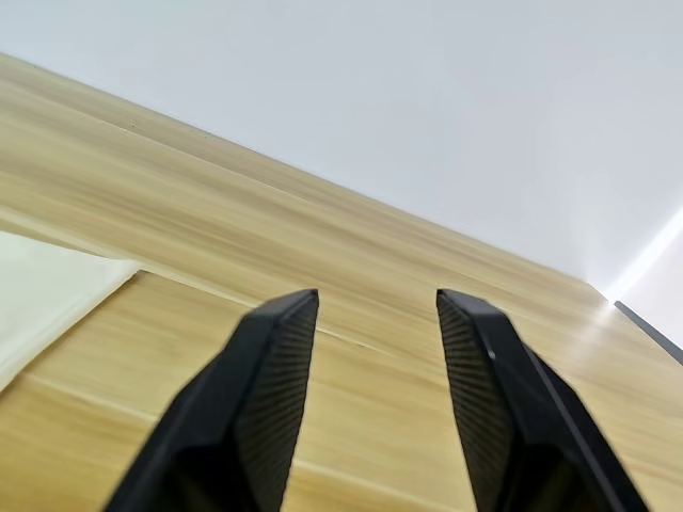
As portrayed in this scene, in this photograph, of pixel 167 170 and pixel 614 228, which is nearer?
pixel 167 170

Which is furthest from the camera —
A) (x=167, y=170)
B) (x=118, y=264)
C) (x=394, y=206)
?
(x=394, y=206)

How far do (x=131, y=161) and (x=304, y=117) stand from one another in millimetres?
268

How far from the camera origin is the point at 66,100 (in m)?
0.467

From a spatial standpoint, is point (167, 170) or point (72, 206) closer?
point (72, 206)

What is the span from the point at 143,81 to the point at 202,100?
9.7 centimetres

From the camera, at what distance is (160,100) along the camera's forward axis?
540mm

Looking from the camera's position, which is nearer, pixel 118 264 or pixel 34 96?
pixel 118 264

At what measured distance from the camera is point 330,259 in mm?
380

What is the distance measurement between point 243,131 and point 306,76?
13.9cm

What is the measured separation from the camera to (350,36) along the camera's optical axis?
0.482 meters

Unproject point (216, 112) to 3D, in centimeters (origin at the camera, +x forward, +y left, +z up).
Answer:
(54.3, 22.1, 27.2)

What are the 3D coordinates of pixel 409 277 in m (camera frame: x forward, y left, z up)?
(0.412, -0.078, -0.004)

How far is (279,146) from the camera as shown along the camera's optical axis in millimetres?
562

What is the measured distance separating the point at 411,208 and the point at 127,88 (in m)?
0.520

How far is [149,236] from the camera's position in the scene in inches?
11.78

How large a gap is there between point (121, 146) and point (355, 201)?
1.133 feet

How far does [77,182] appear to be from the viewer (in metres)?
0.328

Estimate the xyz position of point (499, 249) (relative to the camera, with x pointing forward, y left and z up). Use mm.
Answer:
(634, -297, 51)

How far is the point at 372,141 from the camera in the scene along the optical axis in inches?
21.50

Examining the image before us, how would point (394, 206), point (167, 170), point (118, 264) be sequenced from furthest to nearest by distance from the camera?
point (394, 206), point (167, 170), point (118, 264)

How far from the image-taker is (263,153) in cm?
56.8

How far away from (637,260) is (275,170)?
708 mm
